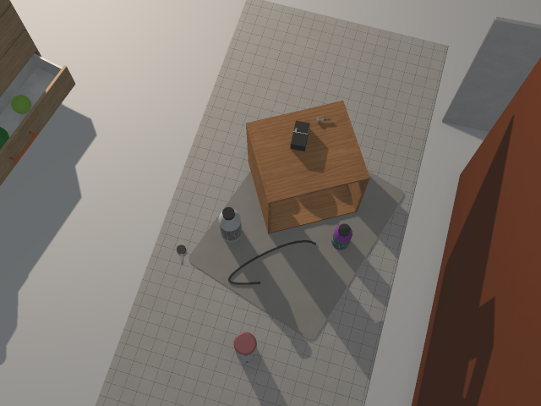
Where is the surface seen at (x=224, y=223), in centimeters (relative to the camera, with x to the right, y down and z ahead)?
(-11.3, 5.1, 164.2)

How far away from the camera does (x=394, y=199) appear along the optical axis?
1796 millimetres

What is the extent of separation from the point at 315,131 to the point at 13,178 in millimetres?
1598

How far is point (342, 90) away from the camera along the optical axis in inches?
75.50

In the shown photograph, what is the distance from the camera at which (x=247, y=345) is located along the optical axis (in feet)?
5.010

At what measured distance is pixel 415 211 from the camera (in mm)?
2666

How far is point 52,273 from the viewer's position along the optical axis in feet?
8.433

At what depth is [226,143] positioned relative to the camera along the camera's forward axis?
1856 millimetres

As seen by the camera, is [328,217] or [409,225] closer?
[328,217]

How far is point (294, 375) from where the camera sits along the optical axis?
163.5cm

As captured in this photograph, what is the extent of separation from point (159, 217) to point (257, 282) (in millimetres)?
1041

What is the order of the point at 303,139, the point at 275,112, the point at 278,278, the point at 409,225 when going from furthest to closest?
1. the point at 409,225
2. the point at 275,112
3. the point at 278,278
4. the point at 303,139

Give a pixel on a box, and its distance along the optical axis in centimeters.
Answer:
[300, 135], 157.3 centimeters

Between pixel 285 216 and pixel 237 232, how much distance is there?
5.82 inches

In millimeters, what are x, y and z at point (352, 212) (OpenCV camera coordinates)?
(220, 26, 1781)

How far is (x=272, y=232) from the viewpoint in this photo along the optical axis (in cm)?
175.5

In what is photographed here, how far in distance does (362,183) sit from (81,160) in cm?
150.4

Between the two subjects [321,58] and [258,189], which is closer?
[258,189]
